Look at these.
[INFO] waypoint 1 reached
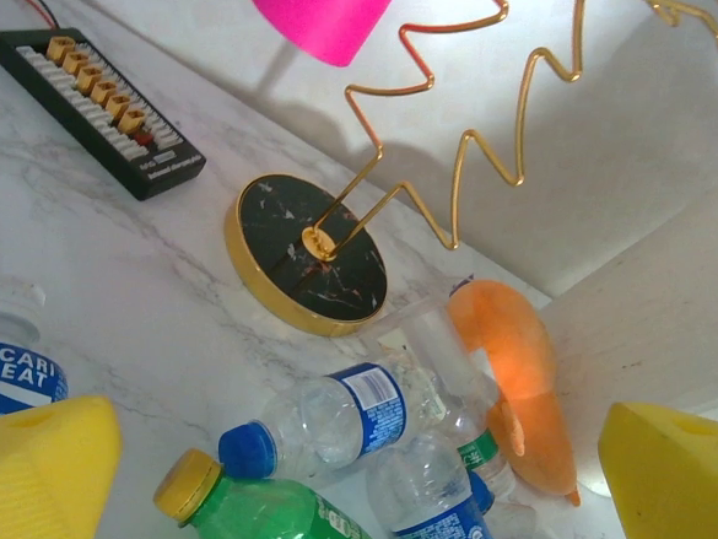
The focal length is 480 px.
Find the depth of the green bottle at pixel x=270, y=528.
Looking through the camera, the green bottle at pixel x=270, y=528 is about 212 millimeters away.

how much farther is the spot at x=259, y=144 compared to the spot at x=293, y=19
How much farther the spot at x=259, y=144 is than the spot at x=293, y=19 from the camera: 177 millimeters.

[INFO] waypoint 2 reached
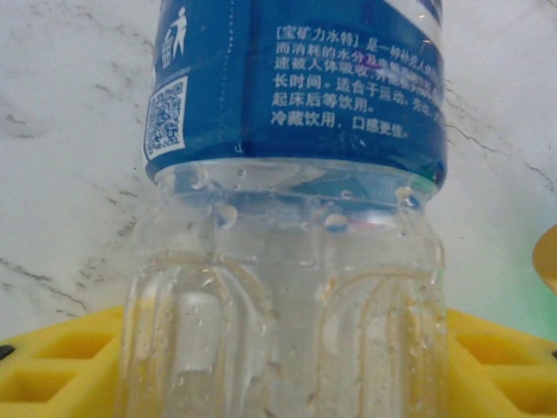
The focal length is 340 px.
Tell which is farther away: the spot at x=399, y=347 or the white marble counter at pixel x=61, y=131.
Looking at the spot at x=399, y=347 and the white marble counter at pixel x=61, y=131, the one further back is the white marble counter at pixel x=61, y=131.

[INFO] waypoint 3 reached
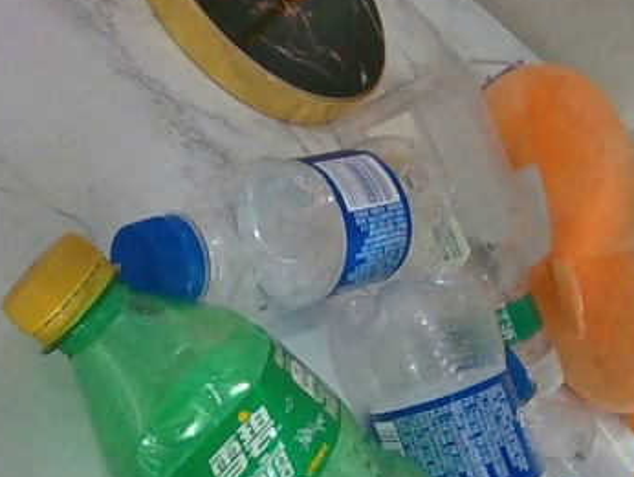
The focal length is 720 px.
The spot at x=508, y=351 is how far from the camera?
The distance from the camera to the spot at x=508, y=351 comes out to 322 millimeters.

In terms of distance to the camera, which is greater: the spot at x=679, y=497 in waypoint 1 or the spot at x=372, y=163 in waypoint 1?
Checking the spot at x=679, y=497 in waypoint 1 against the spot at x=372, y=163 in waypoint 1, the farther from the camera turns out to be the spot at x=372, y=163 in waypoint 1.

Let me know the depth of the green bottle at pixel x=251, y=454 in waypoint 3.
The distance from the camera to the green bottle at pixel x=251, y=454 in waypoint 3 comes out to 189 millimeters.

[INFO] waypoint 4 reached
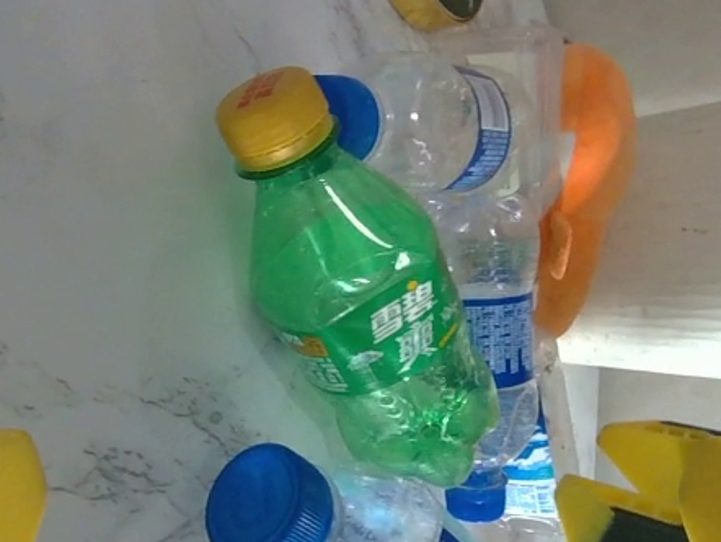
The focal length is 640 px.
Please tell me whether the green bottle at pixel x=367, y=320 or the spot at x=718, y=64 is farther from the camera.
Comparing the green bottle at pixel x=367, y=320 with the spot at x=718, y=64, the object at greater depth is the spot at x=718, y=64.

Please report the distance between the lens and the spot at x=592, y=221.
In this image, the depth of the spot at x=592, y=221 is roughly 418 millimeters.

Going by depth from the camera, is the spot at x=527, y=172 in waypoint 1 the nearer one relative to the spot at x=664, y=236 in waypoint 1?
nope

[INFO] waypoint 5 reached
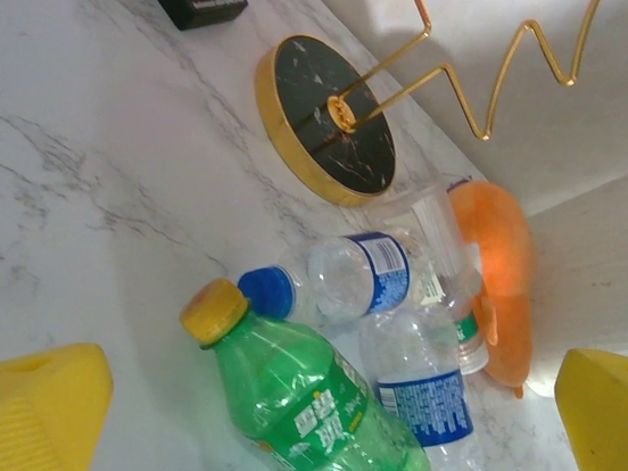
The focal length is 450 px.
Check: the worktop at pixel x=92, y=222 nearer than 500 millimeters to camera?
yep

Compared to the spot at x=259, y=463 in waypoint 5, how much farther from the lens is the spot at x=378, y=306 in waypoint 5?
The range offset of the spot at x=378, y=306 in waypoint 5 beyond the spot at x=259, y=463 in waypoint 5 is 48 millimeters.

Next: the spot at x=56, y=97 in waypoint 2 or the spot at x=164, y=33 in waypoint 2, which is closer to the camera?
Between the spot at x=56, y=97 in waypoint 2 and the spot at x=164, y=33 in waypoint 2, the one closer to the camera is the spot at x=164, y=33 in waypoint 2.

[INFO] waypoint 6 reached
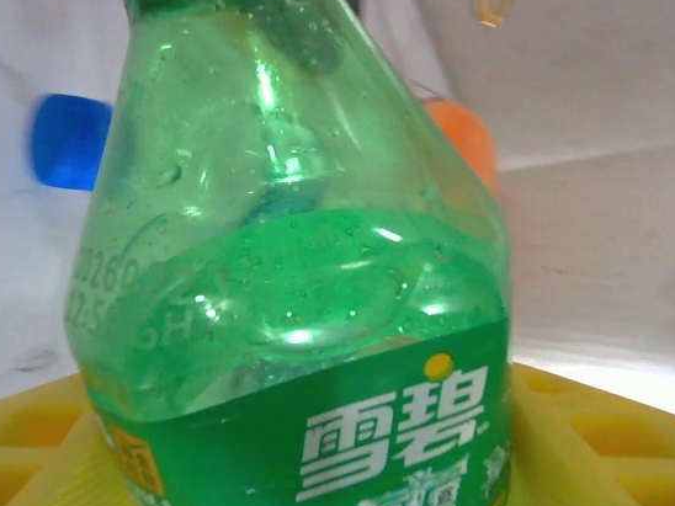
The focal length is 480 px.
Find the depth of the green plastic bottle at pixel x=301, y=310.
Looking through the camera, the green plastic bottle at pixel x=301, y=310 is about 59 millimeters away.

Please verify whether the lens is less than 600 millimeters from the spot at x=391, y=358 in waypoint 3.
yep

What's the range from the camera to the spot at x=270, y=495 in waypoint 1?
From the lens, the spot at x=270, y=495 in waypoint 1 is about 225 millimeters away.

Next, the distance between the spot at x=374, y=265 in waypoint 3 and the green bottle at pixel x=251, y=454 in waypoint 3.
The distance separating the spot at x=374, y=265 in waypoint 3 and the green bottle at pixel x=251, y=454 in waypoint 3 is roughly 105 millimeters.

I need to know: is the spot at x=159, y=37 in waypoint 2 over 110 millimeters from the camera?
nope

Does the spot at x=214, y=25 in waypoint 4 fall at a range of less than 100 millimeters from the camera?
nope

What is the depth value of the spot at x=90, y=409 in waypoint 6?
The spot at x=90, y=409 in waypoint 6 appears at a camera distance of 70 millimeters.

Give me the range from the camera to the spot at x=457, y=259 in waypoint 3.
The spot at x=457, y=259 in waypoint 3 has a depth from the camera of 315 millimeters.

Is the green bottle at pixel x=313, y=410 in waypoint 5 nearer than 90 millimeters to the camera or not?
nope

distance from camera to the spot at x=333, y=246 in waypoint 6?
The spot at x=333, y=246 in waypoint 6 is at a depth of 63 millimeters.

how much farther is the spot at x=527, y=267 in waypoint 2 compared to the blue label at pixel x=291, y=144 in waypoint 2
The range offset of the spot at x=527, y=267 in waypoint 2 beyond the blue label at pixel x=291, y=144 in waypoint 2 is 73 millimeters.

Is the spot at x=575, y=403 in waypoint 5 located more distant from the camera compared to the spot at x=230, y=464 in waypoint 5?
nope

